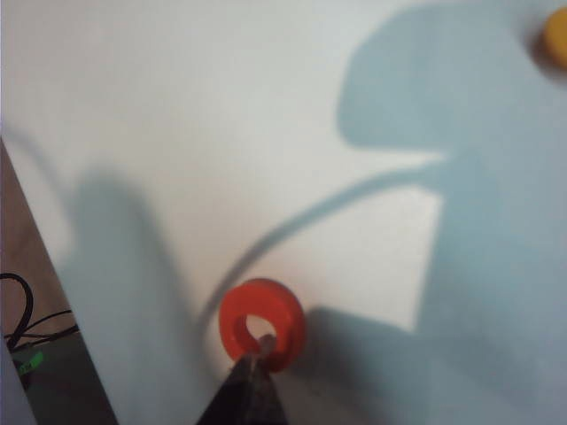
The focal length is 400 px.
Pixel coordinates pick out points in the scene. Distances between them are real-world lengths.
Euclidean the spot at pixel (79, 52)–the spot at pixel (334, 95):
4 in.
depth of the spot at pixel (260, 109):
4 in.
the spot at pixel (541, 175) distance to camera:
3 in.
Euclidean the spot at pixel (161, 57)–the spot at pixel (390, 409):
4 in.
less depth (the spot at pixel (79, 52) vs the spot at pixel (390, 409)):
The spot at pixel (390, 409).
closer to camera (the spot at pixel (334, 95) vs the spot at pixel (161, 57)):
The spot at pixel (334, 95).
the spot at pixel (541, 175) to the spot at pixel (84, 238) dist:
5 in.
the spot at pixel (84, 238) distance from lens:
6 in.
